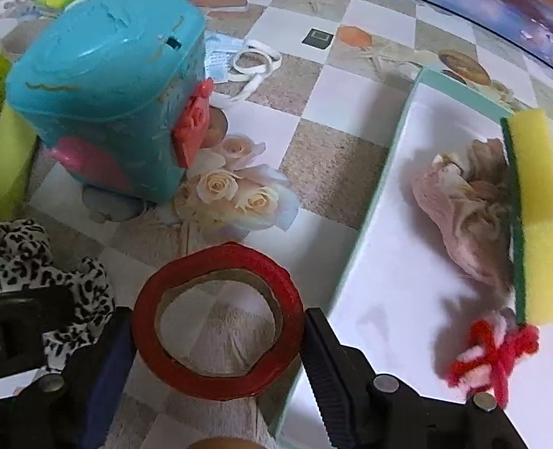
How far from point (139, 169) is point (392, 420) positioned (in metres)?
0.14

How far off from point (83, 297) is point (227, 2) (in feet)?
0.91

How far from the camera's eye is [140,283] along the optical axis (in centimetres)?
16.4

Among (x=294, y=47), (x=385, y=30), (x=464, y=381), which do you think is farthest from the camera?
(x=385, y=30)

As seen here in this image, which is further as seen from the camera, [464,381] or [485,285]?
[485,285]

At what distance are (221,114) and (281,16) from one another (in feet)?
0.42

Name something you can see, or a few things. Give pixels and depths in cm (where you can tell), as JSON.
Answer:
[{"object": "yellow-green sponge", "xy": [542, 218]}, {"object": "pink cloth", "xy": [467, 212], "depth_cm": 15.4}, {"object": "red-white yarn bow", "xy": [491, 357], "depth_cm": 13.5}, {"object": "red tape roll", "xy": [219, 323], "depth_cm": 16.0}, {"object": "white tray", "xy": [398, 159]}]

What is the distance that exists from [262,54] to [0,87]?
19.0cm

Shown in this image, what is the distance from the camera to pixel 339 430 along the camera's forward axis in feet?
0.25

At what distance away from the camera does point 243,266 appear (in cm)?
11.8

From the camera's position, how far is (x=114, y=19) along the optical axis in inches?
4.87

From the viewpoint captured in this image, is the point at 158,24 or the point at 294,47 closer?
the point at 158,24

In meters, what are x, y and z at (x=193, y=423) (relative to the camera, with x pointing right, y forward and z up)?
(-0.033, 0.138, -0.089)

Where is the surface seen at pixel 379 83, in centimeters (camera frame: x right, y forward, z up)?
(7.8, 23.8, 10.1)

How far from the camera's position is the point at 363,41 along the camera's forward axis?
259 mm

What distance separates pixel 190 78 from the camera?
5.83 inches

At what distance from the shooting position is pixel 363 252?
0.582 feet

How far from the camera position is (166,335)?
0.506 feet
